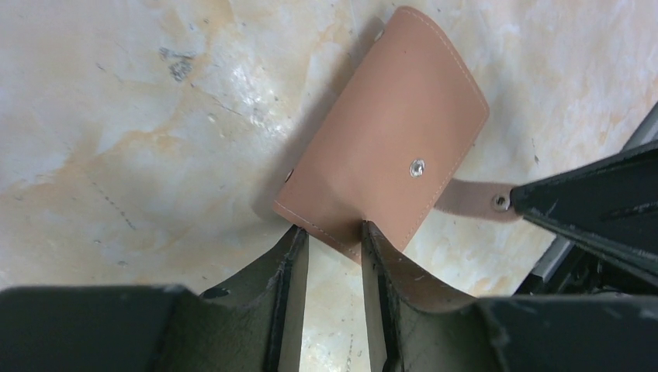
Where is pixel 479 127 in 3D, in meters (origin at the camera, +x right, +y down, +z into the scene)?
(0.077, -0.031, 0.178)

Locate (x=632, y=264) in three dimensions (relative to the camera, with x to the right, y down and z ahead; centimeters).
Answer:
(12.2, 3.2, 13.6)

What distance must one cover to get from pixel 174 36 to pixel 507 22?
19.1 cm

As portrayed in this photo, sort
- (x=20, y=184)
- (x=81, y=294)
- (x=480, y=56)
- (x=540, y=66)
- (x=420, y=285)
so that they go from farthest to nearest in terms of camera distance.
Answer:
(x=540, y=66)
(x=480, y=56)
(x=20, y=184)
(x=420, y=285)
(x=81, y=294)

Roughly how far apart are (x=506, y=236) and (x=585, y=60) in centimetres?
15.3

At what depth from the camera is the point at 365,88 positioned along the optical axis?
0.474ft

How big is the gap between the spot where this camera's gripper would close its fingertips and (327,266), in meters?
0.030

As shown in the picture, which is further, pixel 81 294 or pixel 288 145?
pixel 288 145

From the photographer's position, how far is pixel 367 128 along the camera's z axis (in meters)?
0.146

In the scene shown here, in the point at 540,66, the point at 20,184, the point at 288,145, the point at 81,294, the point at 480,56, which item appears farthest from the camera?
the point at 540,66

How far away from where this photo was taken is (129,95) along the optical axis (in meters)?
0.114

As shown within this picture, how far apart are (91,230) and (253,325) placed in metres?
0.095

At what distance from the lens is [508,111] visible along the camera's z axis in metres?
0.222

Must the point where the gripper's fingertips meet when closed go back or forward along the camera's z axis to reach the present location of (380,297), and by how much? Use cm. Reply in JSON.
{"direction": "back", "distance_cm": 6.4}

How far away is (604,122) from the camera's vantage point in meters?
0.295

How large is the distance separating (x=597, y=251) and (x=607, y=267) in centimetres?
20.8

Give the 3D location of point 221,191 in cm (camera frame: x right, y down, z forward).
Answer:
(-4.6, 0.2, 13.6)

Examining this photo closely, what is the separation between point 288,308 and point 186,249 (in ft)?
0.220

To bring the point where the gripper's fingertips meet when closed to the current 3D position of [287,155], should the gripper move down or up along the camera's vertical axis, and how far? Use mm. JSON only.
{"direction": "up", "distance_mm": 33}

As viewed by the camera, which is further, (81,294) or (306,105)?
(306,105)

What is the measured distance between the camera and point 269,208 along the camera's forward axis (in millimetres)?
148

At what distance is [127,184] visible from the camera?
118 mm

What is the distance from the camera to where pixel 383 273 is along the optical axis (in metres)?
0.088

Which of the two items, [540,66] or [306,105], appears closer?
[306,105]

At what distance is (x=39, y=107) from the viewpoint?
0.337ft

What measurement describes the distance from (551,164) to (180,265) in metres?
0.271

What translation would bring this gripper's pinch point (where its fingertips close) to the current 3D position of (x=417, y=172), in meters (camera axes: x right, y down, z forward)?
(0.041, -0.026, 0.015)
